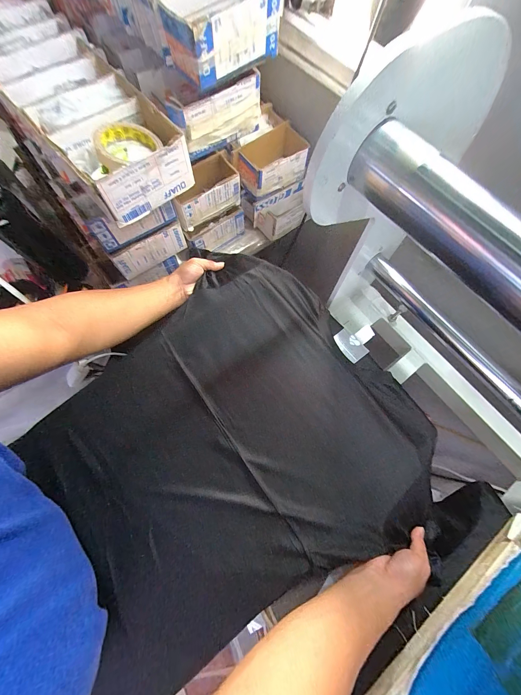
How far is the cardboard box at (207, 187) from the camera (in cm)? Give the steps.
Edges: (175, 208), (238, 172)
Actual span ≈ 16.6 cm
Span in pixels = √((238 - 175)² + (208 - 172)²) = 73 px
Focal length ≈ 260 px
Depth = focal length × actual span / span in pixels = 260 × 16.6 / 73 = 59.1 cm
